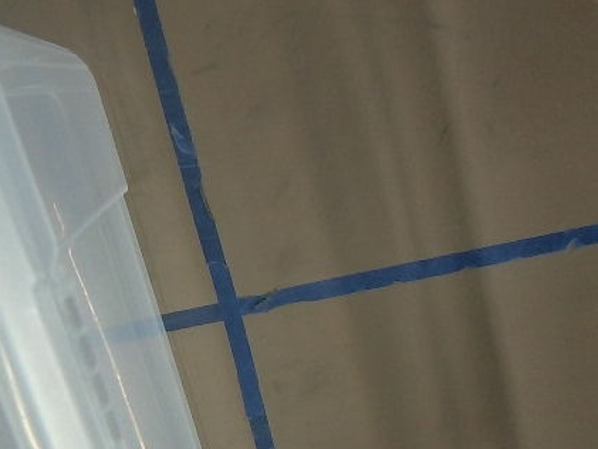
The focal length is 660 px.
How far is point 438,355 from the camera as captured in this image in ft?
1.134

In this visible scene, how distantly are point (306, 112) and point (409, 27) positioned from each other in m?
0.062

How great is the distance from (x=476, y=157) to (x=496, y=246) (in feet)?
0.153

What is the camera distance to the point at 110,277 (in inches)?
13.06

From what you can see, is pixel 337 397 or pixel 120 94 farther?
pixel 337 397

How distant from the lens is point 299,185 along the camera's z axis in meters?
0.326

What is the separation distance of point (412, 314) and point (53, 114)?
0.203 meters

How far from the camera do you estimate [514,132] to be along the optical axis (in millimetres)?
316

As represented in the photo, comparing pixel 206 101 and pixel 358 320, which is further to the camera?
pixel 358 320

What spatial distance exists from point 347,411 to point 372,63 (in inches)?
7.17

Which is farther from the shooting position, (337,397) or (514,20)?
(337,397)

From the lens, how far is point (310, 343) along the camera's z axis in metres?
0.346

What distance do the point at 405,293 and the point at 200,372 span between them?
0.116 meters

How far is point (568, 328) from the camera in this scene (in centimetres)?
33.9

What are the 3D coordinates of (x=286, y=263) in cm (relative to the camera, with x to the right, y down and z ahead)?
(-0.6, 2.0, 33.6)

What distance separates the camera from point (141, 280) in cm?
33.3

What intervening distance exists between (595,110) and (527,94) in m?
0.033

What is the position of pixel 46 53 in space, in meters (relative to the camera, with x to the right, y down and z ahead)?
(-0.118, -0.080, 0.312)

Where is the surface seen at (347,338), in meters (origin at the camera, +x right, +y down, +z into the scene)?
(0.025, 0.060, 0.345)

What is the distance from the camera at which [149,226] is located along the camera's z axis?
1.094ft

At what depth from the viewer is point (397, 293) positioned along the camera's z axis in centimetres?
33.8
